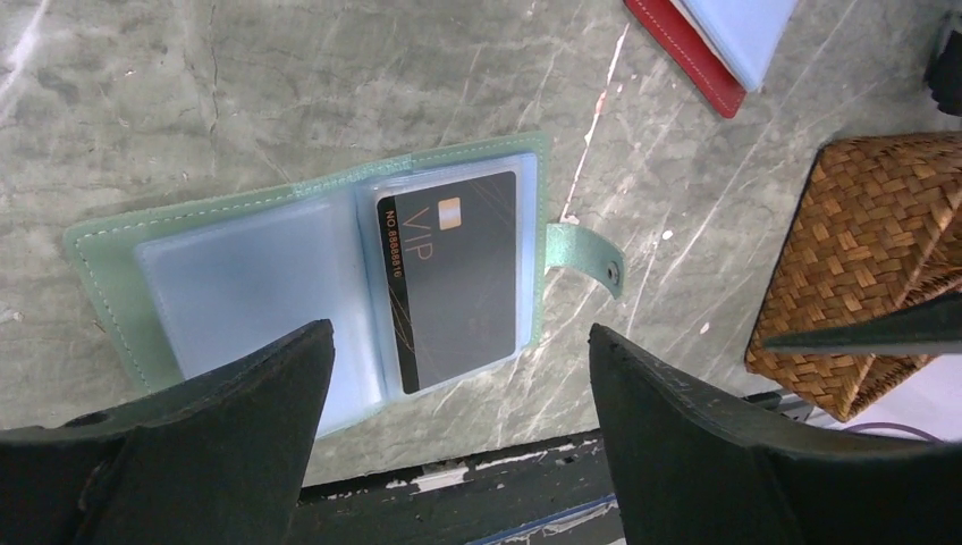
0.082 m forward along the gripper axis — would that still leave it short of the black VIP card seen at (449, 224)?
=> No
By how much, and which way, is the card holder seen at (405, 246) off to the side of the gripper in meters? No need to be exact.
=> 0.02 m left
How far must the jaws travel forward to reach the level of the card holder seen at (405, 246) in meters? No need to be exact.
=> 0.03 m
